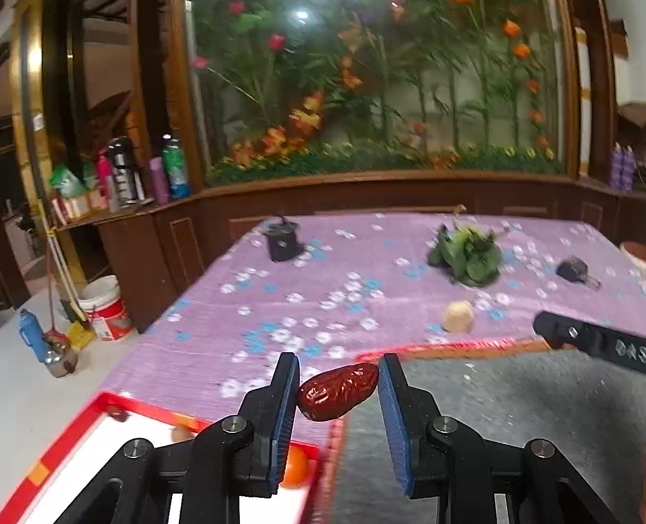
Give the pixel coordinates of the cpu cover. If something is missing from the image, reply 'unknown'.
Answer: unknown
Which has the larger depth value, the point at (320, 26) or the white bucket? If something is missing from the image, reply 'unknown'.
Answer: the white bucket
